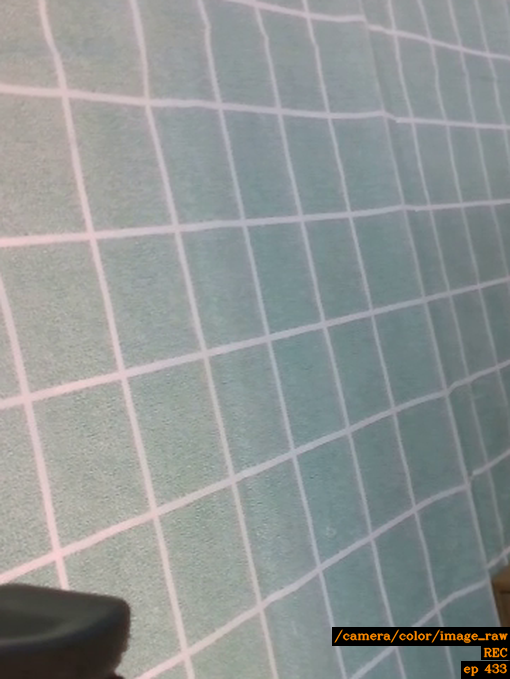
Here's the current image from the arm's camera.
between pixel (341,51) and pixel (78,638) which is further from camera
pixel (341,51)

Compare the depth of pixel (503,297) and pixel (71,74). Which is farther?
pixel (503,297)

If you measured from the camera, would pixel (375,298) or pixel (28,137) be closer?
pixel (28,137)

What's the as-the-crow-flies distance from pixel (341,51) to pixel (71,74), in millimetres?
173

